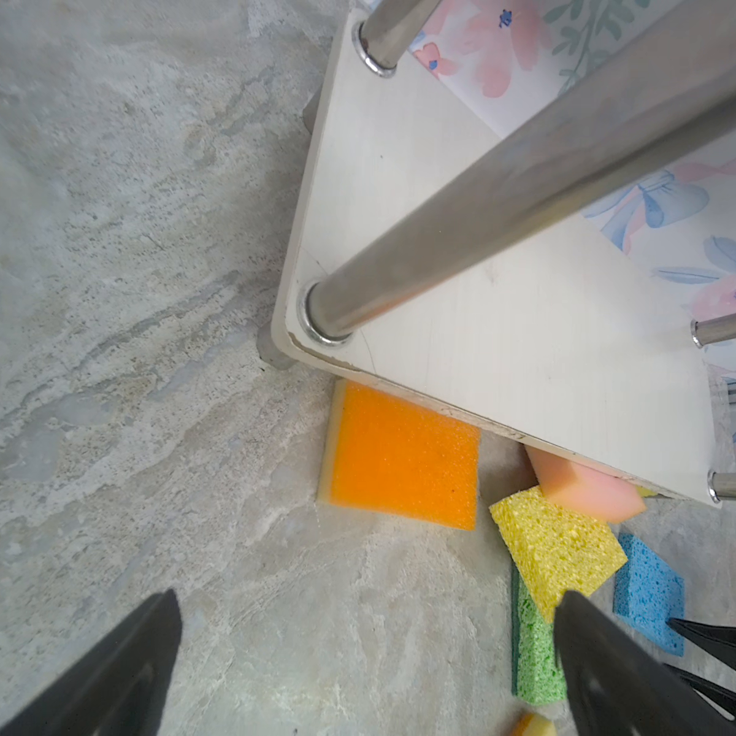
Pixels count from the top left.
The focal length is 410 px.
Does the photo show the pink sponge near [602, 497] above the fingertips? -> yes
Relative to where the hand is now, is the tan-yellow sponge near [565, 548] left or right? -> right
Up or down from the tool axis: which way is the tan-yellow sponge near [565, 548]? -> down
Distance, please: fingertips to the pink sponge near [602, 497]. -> 11.8 inches
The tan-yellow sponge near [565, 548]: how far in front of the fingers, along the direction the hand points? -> 6.1 inches
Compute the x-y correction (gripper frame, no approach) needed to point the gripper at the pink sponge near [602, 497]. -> 7.5 inches right, 5.4 inches down
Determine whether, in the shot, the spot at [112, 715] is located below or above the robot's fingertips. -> below
